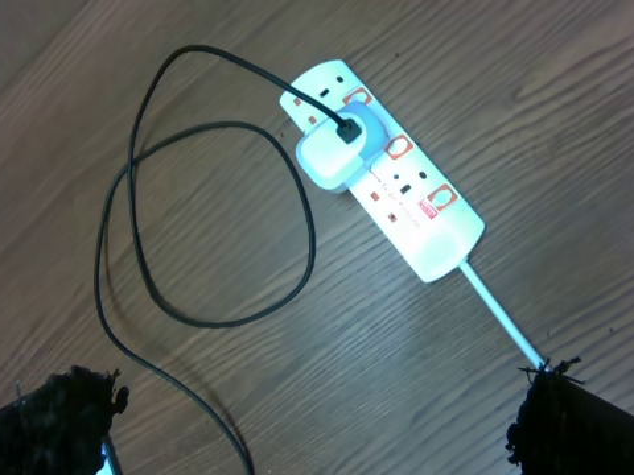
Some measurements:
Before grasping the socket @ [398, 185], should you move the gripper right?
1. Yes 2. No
1
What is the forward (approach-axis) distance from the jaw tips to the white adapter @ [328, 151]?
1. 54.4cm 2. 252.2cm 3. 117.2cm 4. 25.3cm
4
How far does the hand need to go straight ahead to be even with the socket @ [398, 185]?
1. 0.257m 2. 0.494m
1
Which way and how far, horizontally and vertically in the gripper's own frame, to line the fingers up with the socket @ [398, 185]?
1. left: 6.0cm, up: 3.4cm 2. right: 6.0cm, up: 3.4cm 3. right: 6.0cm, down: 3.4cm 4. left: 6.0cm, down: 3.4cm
3
